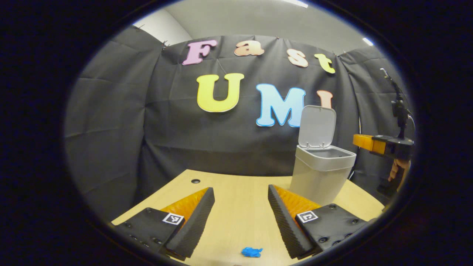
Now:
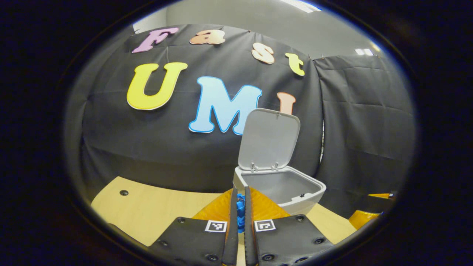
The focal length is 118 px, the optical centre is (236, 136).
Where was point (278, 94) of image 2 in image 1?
[318, 92]
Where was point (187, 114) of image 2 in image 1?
[253, 113]
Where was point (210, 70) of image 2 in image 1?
[262, 78]
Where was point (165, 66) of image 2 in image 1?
[225, 77]
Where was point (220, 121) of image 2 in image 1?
[278, 117]
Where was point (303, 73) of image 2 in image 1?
[333, 70]
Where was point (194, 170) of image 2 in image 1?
[260, 156]
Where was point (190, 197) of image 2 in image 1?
[256, 178]
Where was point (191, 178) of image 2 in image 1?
[257, 164]
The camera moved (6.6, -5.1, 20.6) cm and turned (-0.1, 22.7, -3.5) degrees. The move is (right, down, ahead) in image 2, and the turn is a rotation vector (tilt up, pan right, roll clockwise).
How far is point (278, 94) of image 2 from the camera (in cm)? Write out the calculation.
Same point in image 1: (318, 92)
Lens distortion: too large to triangulate
Depth by eye ≈ 73.3 cm
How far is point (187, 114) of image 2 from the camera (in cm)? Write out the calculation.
Same point in image 1: (253, 113)
Lens distortion: too large to triangulate
Depth by eye ≈ 55.2 cm
